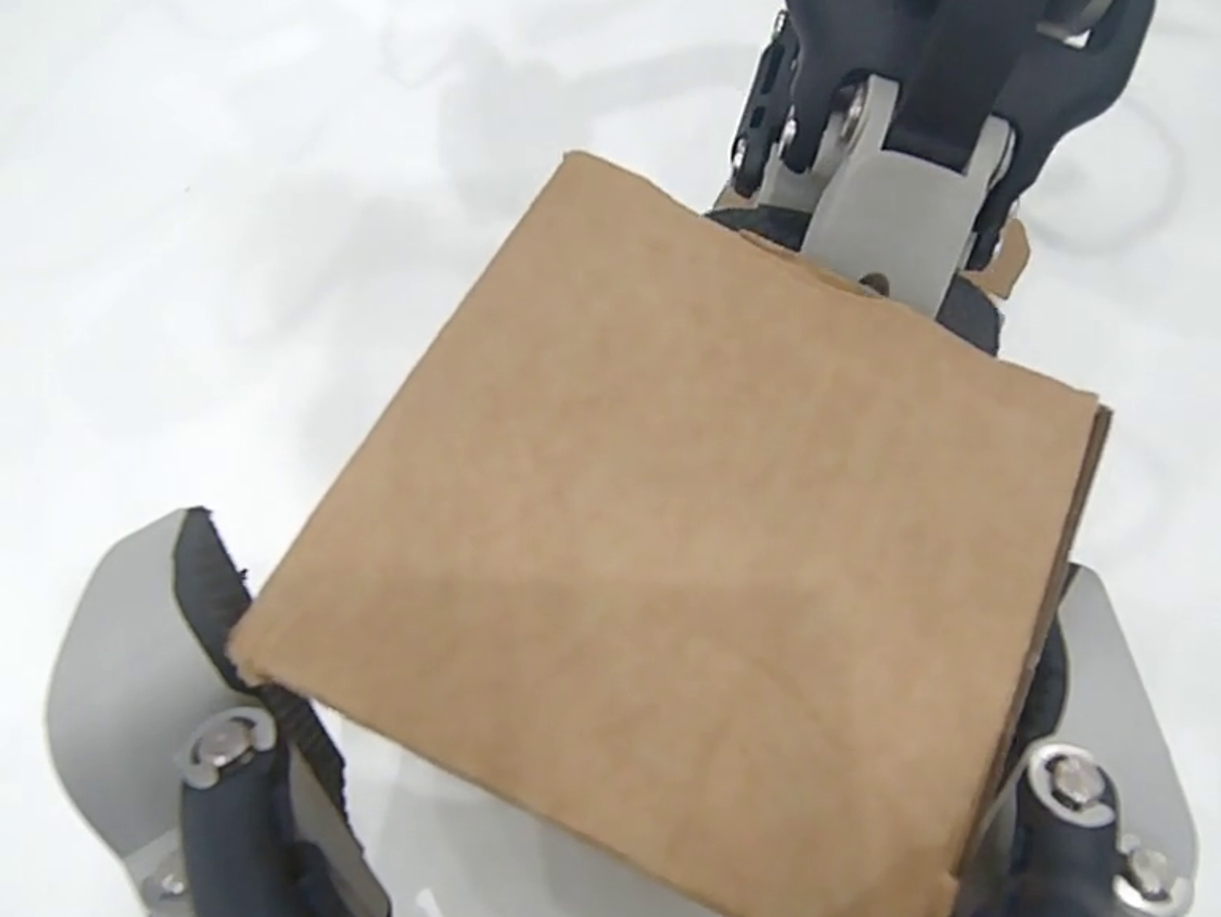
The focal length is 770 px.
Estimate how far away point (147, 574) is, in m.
0.09
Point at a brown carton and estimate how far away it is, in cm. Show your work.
Location: (692, 550)
Edge pixels: (389, 405), (1016, 708)
Size in pixels = √((1016 - 389)² + (708 - 405)²) = 696 px
True size ≈ 8.4 cm
Distance = focal length · true size / size in pixels = 770 · 8.4 / 696 = 9.3 cm
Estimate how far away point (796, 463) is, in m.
0.09
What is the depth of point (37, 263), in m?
0.18
